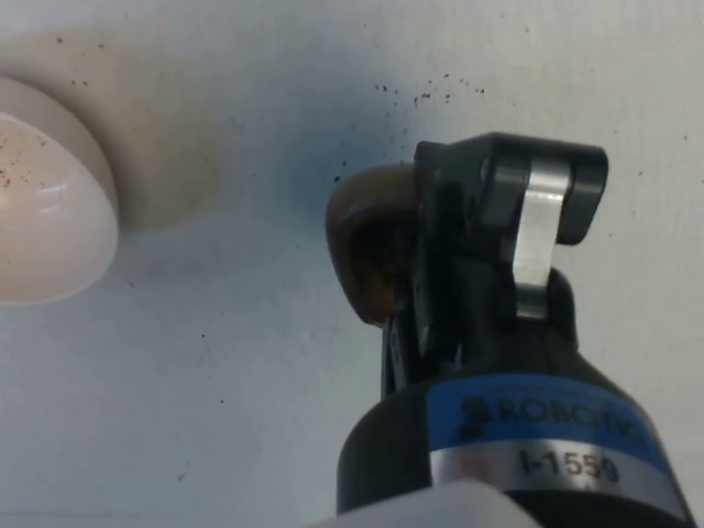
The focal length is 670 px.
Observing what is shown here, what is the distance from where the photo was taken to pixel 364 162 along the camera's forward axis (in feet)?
1.154

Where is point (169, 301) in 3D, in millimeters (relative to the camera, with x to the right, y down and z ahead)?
(-117, 17, 426)

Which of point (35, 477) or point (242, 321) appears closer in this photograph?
point (242, 321)

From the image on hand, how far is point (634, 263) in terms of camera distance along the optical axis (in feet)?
1.374

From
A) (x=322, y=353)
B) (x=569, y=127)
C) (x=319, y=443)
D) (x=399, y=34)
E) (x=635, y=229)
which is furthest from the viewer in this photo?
(x=319, y=443)

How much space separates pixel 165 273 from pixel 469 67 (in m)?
0.214

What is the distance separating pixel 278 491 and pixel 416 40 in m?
0.452

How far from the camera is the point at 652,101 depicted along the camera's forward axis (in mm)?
333

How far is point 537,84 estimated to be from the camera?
0.323 m

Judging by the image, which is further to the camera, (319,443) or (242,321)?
(319,443)

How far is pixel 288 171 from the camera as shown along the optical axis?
1.163 ft

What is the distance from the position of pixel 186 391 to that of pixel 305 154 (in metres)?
0.234

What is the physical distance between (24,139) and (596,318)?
362 mm

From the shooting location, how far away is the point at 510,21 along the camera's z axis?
0.982 feet

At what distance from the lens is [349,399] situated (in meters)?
0.518

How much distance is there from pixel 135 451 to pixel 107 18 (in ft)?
1.241

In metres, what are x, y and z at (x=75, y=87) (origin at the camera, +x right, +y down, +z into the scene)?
(-0.130, -0.088, 0.314)

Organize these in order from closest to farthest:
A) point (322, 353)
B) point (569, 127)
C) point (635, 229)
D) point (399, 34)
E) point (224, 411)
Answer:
point (399, 34), point (569, 127), point (635, 229), point (322, 353), point (224, 411)

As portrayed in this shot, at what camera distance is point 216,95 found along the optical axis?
320mm

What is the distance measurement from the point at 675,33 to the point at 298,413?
364mm

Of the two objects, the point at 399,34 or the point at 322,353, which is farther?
the point at 322,353

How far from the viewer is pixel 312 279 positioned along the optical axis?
1.369 feet

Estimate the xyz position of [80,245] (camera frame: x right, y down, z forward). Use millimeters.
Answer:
(-140, -15, 344)
